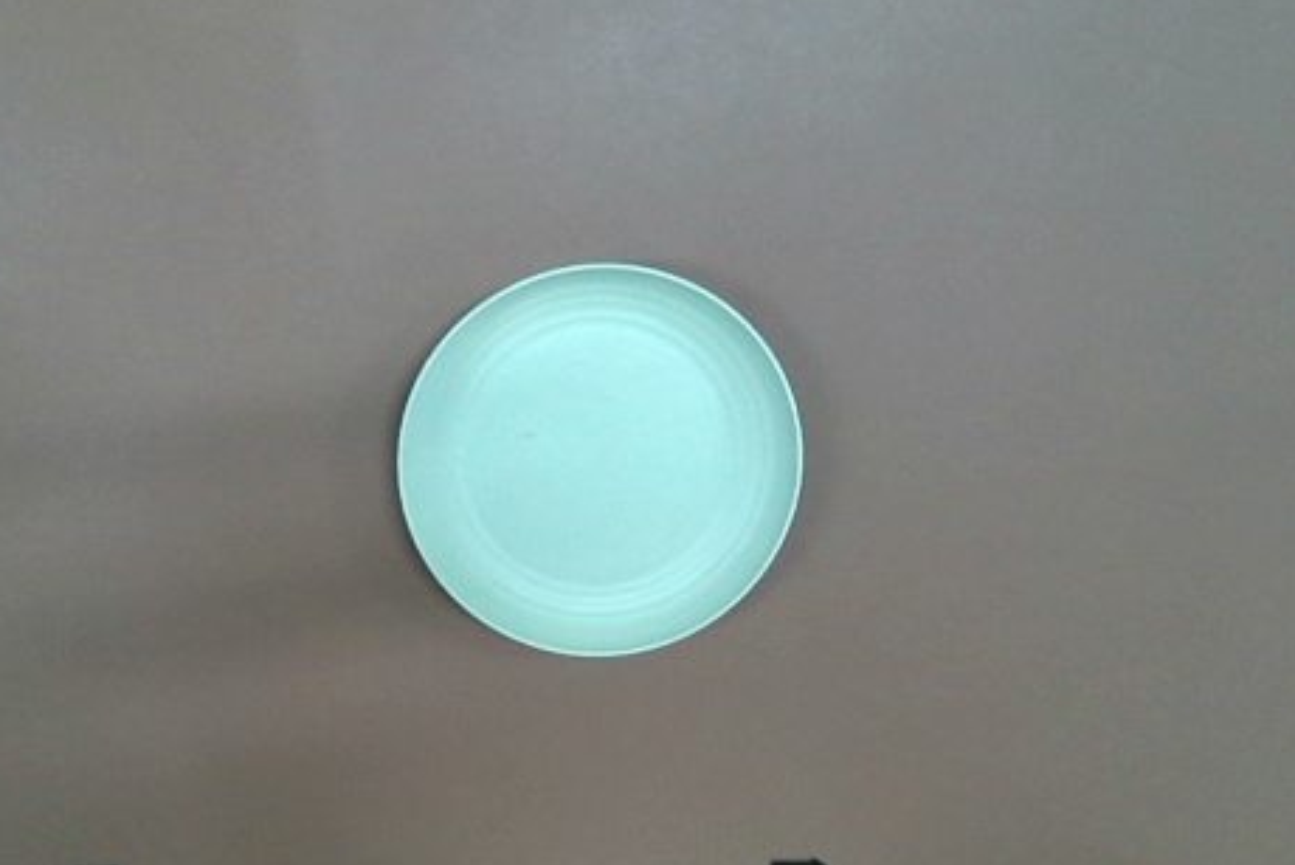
From where the picture was taken, the pale green plate is about 627 mm away.
The span of the pale green plate from edge to edge is 228 mm.
